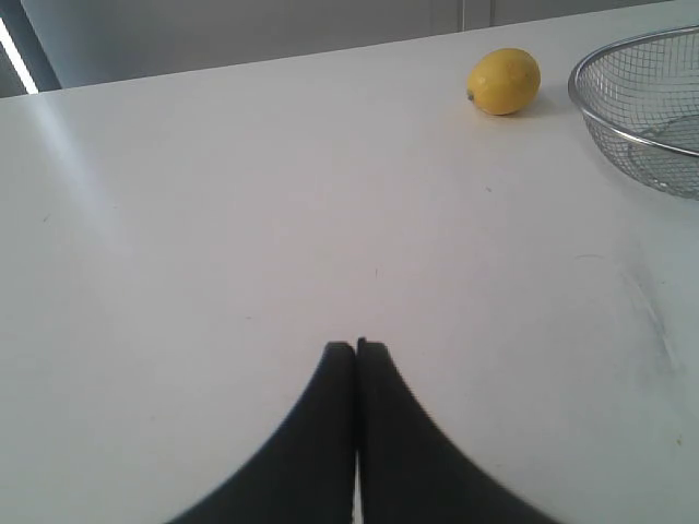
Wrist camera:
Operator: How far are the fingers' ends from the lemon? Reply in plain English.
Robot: Distance from the fingertips to the lemon: 40.3 cm.
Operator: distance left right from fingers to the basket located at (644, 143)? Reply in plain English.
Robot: The side offset from the fingertips to the basket works out to 17.6 cm to the right.
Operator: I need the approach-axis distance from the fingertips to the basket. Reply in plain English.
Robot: Depth-wise, along the approach, the basket lies in front of the fingers by 22.3 cm.
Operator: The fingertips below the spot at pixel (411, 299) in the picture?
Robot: Yes.
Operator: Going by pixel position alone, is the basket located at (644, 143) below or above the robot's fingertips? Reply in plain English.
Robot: The basket located at (644, 143) appears above the robot's fingertips in the image.
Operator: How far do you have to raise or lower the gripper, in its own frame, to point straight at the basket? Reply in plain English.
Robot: From the hand camera's perspective, the basket is offset from the gripper centerline by 1.1 cm up.
